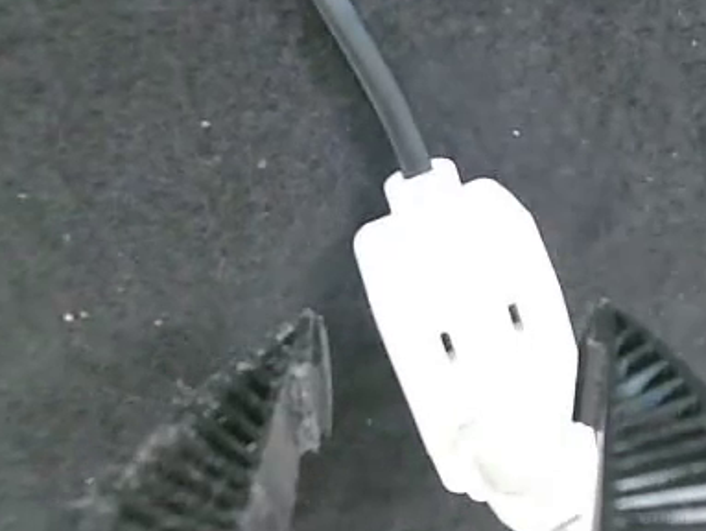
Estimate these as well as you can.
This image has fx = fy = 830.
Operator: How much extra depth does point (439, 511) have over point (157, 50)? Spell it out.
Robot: five centimetres
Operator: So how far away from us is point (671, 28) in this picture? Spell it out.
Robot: fourteen centimetres
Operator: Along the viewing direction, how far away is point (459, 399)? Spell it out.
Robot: thirteen centimetres
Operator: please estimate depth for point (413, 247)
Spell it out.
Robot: thirteen centimetres
